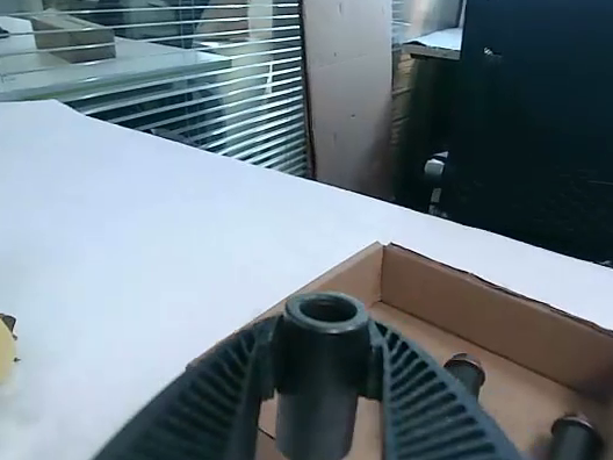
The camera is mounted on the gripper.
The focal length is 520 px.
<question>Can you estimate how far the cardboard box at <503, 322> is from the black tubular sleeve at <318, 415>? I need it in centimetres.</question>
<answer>roughly 19.2 centimeters</answer>
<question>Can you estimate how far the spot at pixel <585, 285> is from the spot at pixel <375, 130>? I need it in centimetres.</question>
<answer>roughly 96.4 centimeters</answer>
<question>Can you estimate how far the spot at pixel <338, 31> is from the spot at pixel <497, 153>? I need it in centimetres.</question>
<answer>roughly 47.6 centimeters</answer>
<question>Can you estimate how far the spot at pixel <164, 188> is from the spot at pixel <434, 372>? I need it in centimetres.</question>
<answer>roughly 38.3 centimeters</answer>
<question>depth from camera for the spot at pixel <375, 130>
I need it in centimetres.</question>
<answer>roughly 128.3 centimeters</answer>
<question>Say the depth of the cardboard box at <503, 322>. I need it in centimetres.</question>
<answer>roughly 28.0 centimeters</answer>
